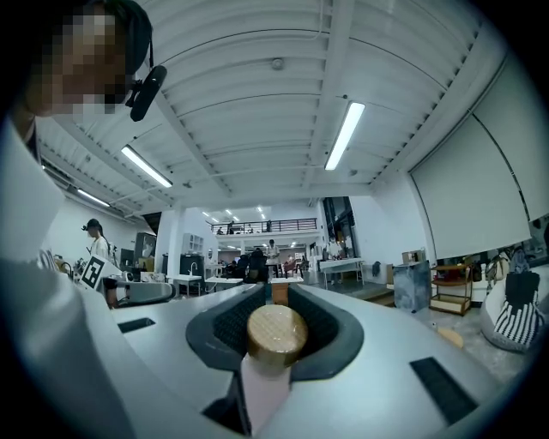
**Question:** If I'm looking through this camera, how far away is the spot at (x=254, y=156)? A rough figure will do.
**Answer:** 7 feet

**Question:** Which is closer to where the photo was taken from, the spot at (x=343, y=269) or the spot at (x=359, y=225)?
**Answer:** the spot at (x=343, y=269)

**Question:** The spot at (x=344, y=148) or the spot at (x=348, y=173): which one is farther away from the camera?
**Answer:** the spot at (x=348, y=173)

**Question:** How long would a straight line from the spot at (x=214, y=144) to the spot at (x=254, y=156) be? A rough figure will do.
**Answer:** 2 feet

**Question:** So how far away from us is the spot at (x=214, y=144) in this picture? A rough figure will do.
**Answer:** 6 feet

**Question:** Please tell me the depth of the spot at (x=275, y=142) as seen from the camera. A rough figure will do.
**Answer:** 6 feet

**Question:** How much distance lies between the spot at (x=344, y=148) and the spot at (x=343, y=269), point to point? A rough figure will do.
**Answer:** 10 feet

